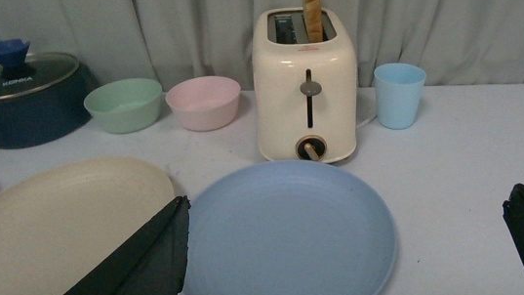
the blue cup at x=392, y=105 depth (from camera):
58 centimetres
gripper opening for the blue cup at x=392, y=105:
7 centimetres
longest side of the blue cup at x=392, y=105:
11 centimetres
